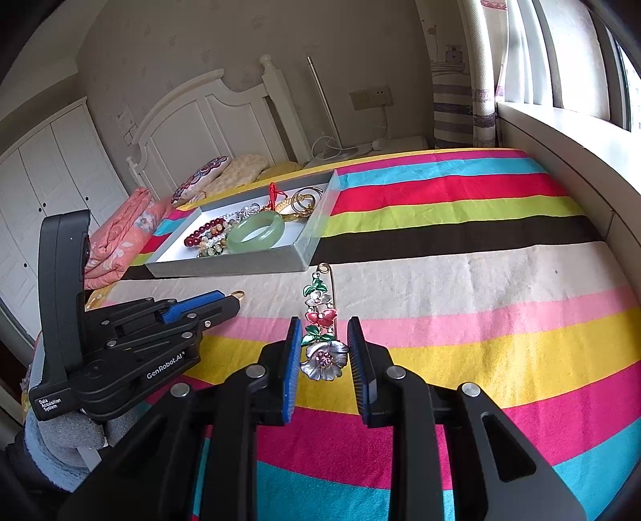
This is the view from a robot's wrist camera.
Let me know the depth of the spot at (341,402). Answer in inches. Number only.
5.2
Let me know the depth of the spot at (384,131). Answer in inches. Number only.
37.7
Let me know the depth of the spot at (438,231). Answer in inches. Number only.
8.5
